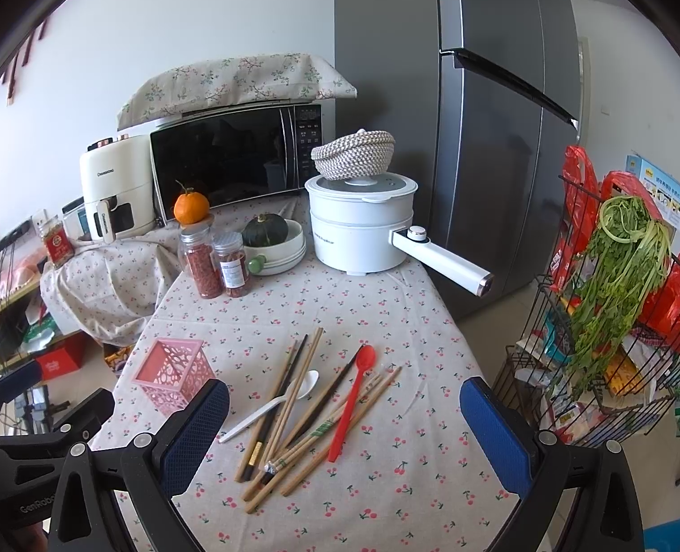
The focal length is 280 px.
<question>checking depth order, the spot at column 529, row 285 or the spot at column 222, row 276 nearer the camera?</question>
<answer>The spot at column 222, row 276</answer>
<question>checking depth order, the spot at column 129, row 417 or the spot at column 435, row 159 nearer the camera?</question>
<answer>The spot at column 129, row 417</answer>
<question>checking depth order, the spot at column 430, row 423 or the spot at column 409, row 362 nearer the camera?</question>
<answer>The spot at column 430, row 423</answer>
